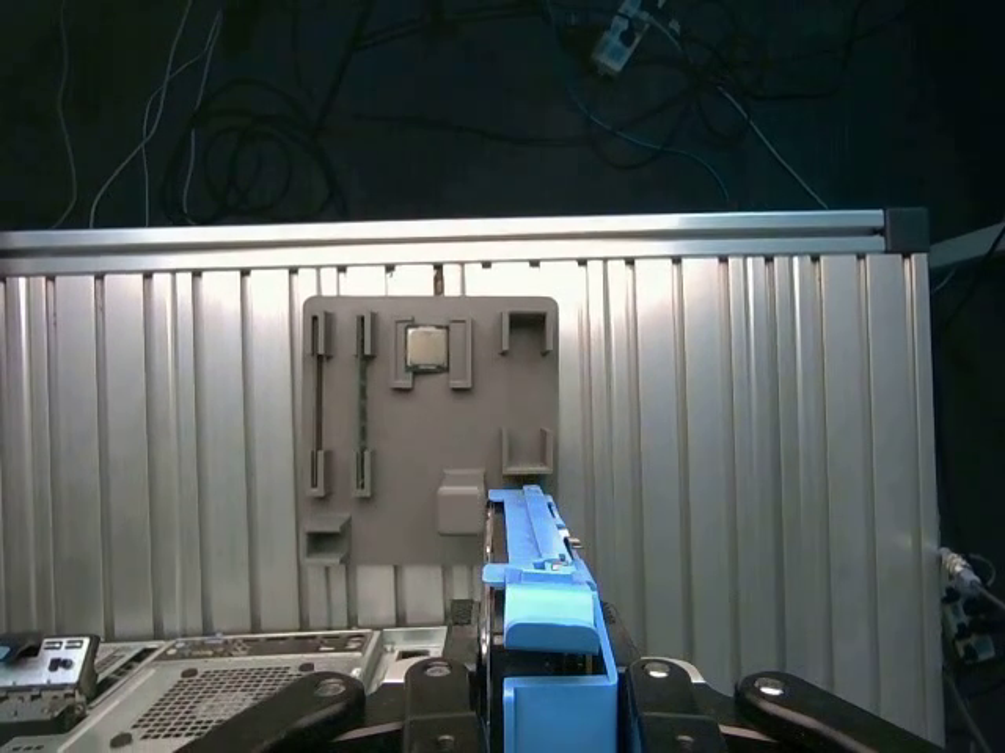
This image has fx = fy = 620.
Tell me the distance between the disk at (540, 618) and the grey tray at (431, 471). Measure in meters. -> 0.400 m.
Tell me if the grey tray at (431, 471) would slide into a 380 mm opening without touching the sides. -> Yes.
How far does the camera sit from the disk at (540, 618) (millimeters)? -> 108 mm.
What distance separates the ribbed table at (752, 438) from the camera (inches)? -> 20.5 in.
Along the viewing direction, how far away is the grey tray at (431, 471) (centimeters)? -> 50.2 cm.
